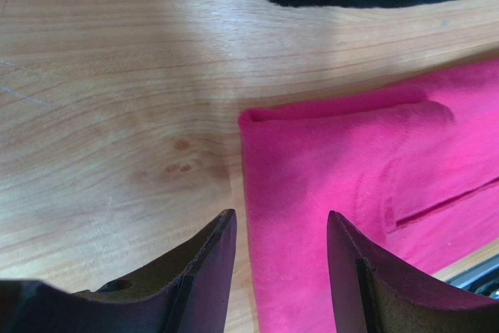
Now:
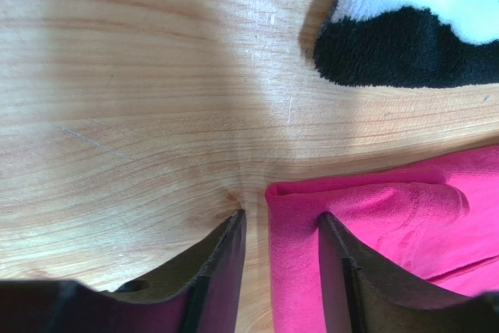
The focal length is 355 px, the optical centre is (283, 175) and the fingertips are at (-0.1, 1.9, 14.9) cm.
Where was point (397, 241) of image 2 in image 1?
[378, 174]
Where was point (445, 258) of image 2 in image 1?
[426, 192]
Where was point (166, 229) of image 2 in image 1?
[111, 187]
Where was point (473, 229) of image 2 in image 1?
[452, 159]
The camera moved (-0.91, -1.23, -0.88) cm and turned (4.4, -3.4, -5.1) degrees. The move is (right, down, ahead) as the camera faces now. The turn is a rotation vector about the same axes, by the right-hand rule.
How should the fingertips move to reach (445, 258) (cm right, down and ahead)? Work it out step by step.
Match in image 1: (426, 192)
Lens distortion: too large to triangulate
Estimated depth ≈ 23.2 cm
Right of the camera = (x - centre x) * depth / focal length = (445 - 283) * 23.2 / 355 = 10.6 cm
Down from the camera = (y - centre y) * depth / focal length = (258 - 175) * 23.2 / 355 = 5.4 cm
Offset = (right, down, depth) - fingertips = (10.6, 5.4, 23.2) - (-0.1, 1.9, 14.9) = (10.7, 3.5, 8.3) cm
Is that point where the fingertips would close? no
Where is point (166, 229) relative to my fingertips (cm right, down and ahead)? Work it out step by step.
Match in image 1: (111, 187)
Lens distortion: small
Without the rotation = (111, 187) rotated by (-4.4, 3.4, 5.1) degrees = (134, 200)
Disparity in x = 134 - 166 = -32 px
Pixels from centre = 134 - 283 = -149 px
Depth = (focal length * move right - pixels from centre * move ahead) / disparity = (355 * (-0.91) - (-149) * (-0.88)) / (-32) = (-323.05 - 131.12) / (-32) = -454.17 / (-32) = 14.2 cm
Right of the camera = (x - centre x) * depth / focal length = (166 - 283) * 14.2 / 355 = -4.7 cm
Down from the camera = (y - centre y) * depth / focal length = (229 - 175) * 14.2 / 355 = 2.2 cm
Offset = (right, down, depth) - fingertips = (-4.7, 2.2, 14.2) - (-0.1, 1.9, 14.9) = (-4.6, 0.3, -0.7) cm
Is that point where the fingertips would close? maybe
